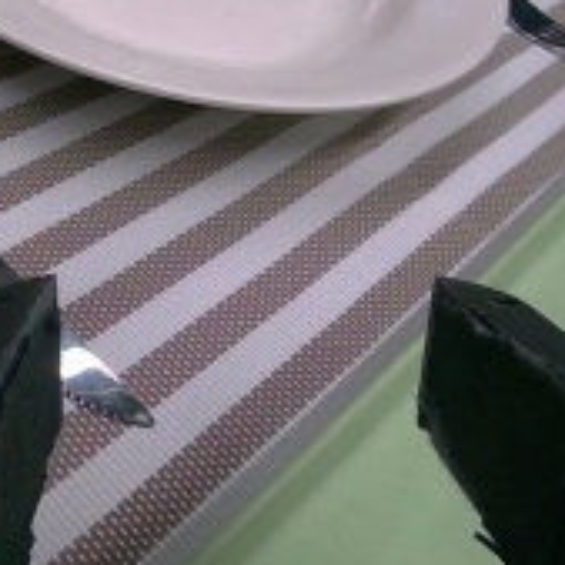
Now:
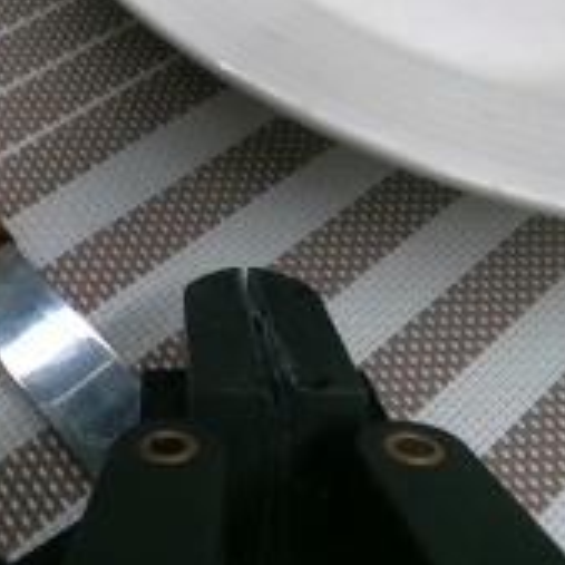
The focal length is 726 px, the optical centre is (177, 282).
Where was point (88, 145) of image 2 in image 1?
out of view
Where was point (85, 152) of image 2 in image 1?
out of view
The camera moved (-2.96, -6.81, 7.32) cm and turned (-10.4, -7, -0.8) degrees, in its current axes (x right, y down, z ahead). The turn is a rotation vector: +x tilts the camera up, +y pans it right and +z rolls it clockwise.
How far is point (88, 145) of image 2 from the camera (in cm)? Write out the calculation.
Match in image 1: out of view, so can't triangulate
Estimated depth ≈ 13.1 cm
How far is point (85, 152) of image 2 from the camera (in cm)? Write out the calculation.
Match in image 1: out of view, so can't triangulate
Estimated depth ≈ 13.1 cm
